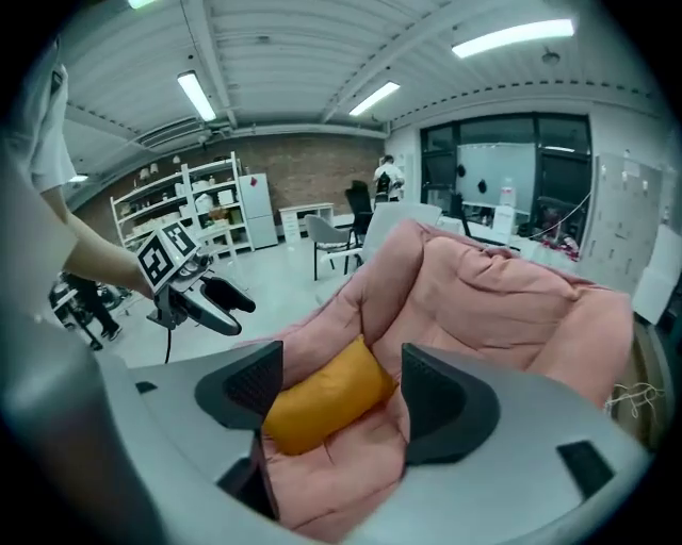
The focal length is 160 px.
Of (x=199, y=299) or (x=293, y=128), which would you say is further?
(x=293, y=128)

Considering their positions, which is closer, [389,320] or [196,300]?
[196,300]

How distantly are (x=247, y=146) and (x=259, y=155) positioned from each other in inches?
13.26

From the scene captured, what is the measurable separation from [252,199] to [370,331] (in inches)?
124.57

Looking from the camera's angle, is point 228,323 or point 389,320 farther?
point 389,320

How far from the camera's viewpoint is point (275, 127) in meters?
2.433

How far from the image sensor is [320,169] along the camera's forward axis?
3430 millimetres

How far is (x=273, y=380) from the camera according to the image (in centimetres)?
7.4

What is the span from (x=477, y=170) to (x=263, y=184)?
401.3 cm

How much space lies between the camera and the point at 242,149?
2.607 m

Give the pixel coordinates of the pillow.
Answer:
(320, 406)

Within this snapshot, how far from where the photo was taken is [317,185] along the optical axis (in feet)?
11.668

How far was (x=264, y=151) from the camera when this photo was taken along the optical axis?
9.238 feet

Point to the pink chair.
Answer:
(500, 310)

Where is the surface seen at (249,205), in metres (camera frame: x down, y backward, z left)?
(-1.135, -2.652, 1.739)

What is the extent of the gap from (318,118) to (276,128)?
37.21 inches

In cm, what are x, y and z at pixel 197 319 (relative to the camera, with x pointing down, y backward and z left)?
(8.1, -18.8, 22.1)

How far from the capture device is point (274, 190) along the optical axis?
3.239 metres

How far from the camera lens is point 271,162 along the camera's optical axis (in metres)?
2.965
